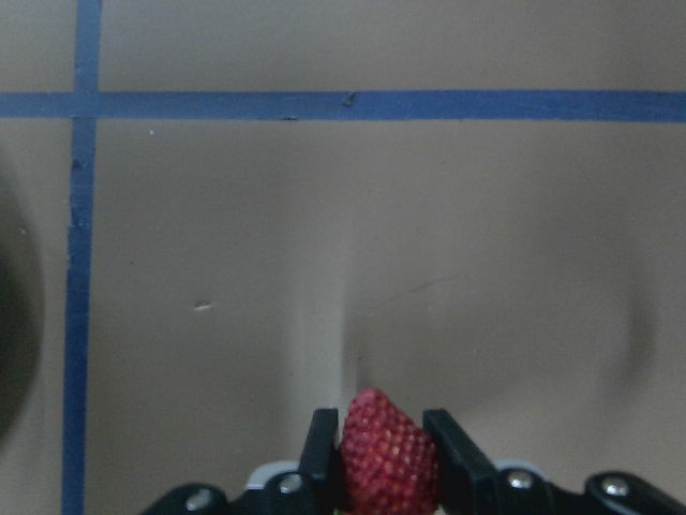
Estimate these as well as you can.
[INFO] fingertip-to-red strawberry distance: 3.0 cm.
